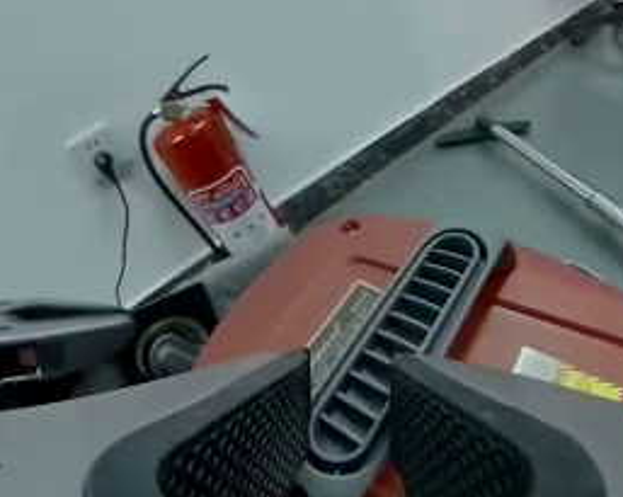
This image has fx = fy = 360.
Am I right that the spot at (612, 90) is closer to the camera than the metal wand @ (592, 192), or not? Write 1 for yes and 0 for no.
0
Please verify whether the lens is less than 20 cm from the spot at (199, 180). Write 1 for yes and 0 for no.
0
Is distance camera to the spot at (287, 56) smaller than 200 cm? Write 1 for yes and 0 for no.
1
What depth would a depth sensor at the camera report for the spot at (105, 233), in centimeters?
70.1
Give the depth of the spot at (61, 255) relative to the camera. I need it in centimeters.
67.8
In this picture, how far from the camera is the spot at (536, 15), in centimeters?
100.0
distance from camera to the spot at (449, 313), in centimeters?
13.5
